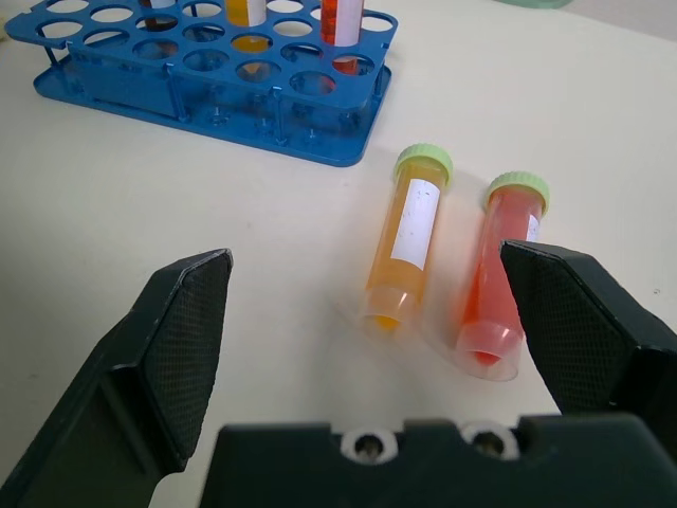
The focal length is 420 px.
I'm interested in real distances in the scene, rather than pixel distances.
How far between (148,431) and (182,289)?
0.078ft

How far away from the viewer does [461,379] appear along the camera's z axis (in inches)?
7.06

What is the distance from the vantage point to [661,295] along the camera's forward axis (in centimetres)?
21.4

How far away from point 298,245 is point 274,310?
0.041 metres

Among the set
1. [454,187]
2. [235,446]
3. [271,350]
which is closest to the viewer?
[235,446]

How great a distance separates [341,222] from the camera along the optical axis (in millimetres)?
233

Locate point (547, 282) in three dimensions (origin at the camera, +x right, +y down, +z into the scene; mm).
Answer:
(42, 6, 82)

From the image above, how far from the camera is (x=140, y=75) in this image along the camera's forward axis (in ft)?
0.857

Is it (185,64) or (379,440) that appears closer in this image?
(379,440)

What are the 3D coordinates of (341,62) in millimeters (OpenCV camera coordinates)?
(5, -123, 271)

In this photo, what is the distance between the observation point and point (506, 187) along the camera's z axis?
0.746 ft

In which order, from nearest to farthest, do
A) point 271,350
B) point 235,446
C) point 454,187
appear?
point 235,446, point 271,350, point 454,187

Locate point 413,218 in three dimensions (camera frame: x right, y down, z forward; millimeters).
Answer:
(40, -17, 209)

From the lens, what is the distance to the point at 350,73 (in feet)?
0.894

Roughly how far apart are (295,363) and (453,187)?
0.472 ft

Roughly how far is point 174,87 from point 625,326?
0.268 metres

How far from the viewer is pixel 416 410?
0.562ft

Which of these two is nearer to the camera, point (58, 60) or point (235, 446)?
point (235, 446)

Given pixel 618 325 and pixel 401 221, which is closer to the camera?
pixel 618 325

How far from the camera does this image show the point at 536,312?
0.087 metres

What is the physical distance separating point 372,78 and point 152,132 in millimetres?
144

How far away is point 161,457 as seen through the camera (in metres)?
0.069

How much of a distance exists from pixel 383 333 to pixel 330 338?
0.96 inches
